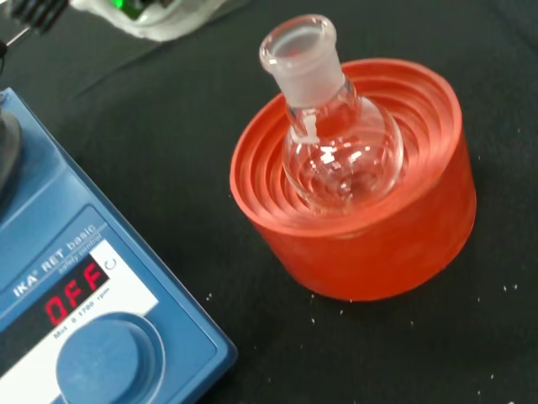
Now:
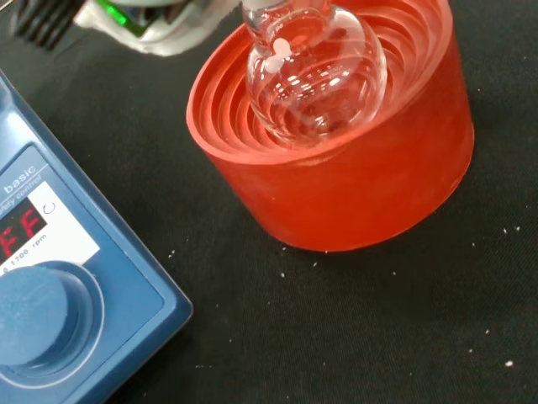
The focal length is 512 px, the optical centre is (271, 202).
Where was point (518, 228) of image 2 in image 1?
[516, 286]
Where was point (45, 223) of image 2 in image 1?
[108, 277]
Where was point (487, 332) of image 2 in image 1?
[492, 376]
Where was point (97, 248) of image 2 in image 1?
[156, 301]
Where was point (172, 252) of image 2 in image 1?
[210, 296]
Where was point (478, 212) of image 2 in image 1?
[482, 271]
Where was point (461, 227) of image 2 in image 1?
[467, 284]
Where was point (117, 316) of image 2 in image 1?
[176, 362]
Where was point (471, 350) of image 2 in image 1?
[479, 392]
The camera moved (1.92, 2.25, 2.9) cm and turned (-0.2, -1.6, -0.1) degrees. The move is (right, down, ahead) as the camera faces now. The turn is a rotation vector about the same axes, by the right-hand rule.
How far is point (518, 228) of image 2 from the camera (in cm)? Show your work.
Same point in image 1: (516, 286)
Lens distortion: small
Without the rotation = (516, 286) rotated by (0.2, 1.6, 0.1) degrees = (534, 286)
Shift in y = 286 - 228 = 58 px
Pixels from centre = 286 - 202 = 84 px
Depth = (focal length · move down - pixels from centre · move ahead) / shift = (512 · 2.25 - 84 · 2.9) / 58 = (1152 - 243.6) / 58 = 908.4 / 58 = 15.7 cm
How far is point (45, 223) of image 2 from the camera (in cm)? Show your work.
Same point in image 1: (108, 277)
Lens distortion: small
Without the rotation = (108, 277) rotated by (0.2, 1.6, 0.1) degrees = (124, 274)
Shift in x = 124 - 45 = 79 px
Pixels from centre = 124 - 271 = -147 px
Depth = (focal length · move right - pixels from centre · move ahead) / shift = (512 · 1.92 - (-147) · 2.9) / 79 = (983.04 - (-426.3)) / 79 = 1409.34 / 79 = 17.8 cm
